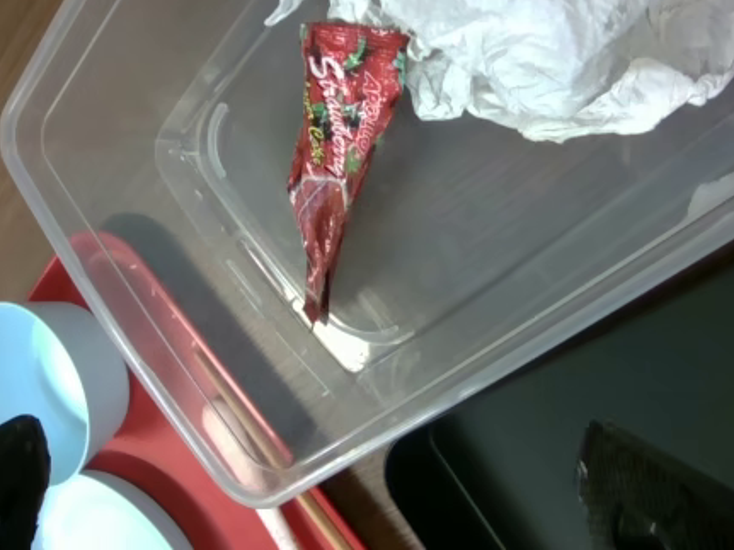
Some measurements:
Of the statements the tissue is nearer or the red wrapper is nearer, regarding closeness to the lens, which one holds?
The tissue is nearer
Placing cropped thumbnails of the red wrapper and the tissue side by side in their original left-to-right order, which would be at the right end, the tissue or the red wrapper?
The tissue
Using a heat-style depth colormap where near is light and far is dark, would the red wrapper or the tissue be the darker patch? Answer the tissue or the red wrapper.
The red wrapper
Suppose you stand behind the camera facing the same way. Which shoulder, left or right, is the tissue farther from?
Left
